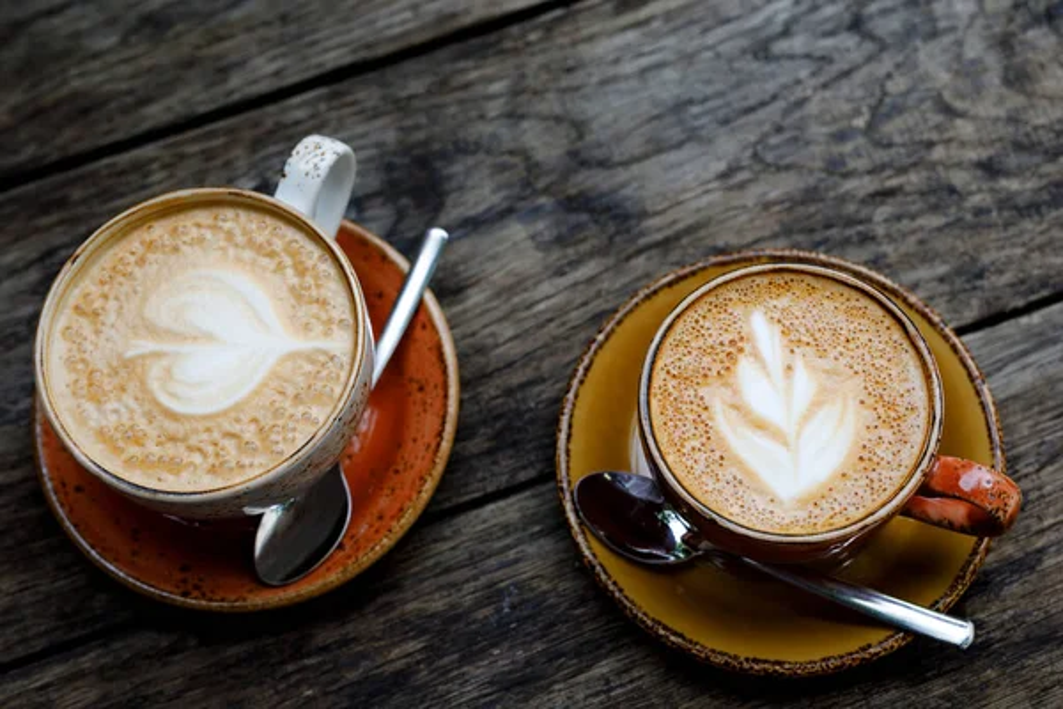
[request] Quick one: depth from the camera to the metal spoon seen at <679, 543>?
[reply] Roughly 0.54 metres from the viewpoint.
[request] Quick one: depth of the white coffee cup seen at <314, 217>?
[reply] Roughly 0.56 metres from the viewpoint.
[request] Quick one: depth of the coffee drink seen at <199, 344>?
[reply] Roughly 0.53 metres from the viewpoint.
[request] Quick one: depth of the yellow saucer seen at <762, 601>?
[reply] Roughly 0.54 metres from the viewpoint.
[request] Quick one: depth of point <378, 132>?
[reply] Roughly 0.63 metres from the viewpoint.
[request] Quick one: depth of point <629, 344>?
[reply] Roughly 0.56 metres from the viewpoint.
